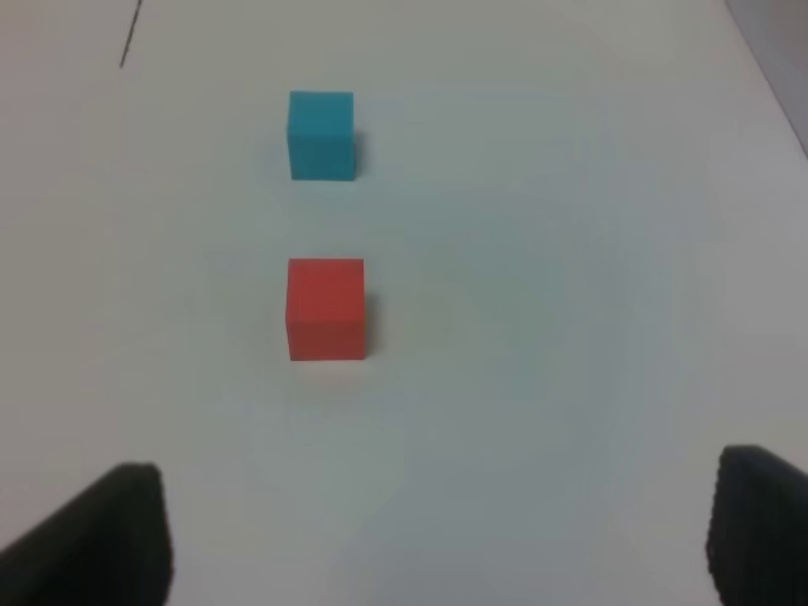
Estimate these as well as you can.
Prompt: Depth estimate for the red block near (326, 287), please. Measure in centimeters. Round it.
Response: Roughly 40 centimeters from the viewpoint.

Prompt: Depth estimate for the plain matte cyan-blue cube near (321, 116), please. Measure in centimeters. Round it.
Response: Roughly 48 centimeters from the viewpoint.

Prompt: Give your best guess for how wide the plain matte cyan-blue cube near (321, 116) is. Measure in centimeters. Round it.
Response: 4 centimeters

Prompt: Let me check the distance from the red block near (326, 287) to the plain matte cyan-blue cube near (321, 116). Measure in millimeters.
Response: About 133 millimeters apart.

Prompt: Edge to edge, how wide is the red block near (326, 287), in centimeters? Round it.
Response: About 4 centimeters, judging by the image.

